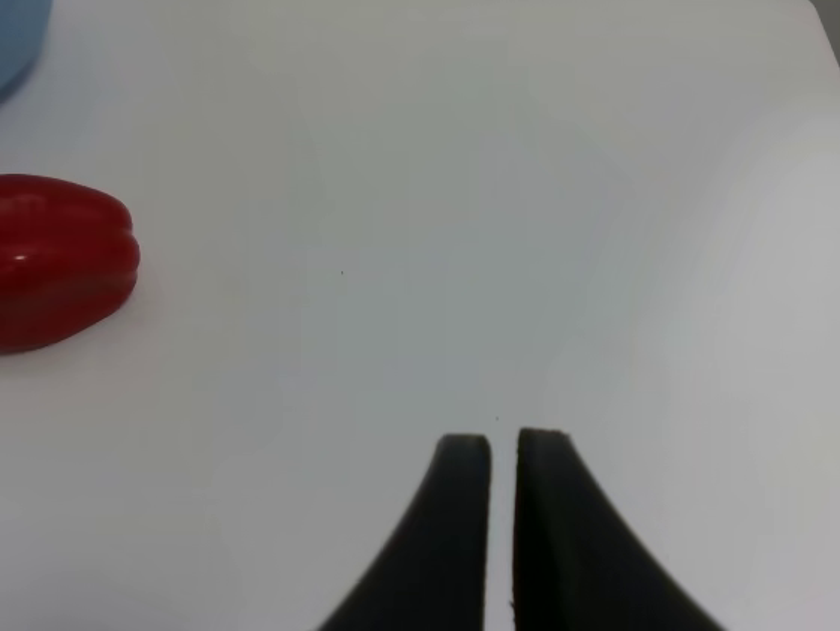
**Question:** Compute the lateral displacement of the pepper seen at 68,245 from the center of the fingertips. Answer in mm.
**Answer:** 180 left

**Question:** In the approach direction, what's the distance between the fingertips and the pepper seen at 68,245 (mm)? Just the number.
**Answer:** 271

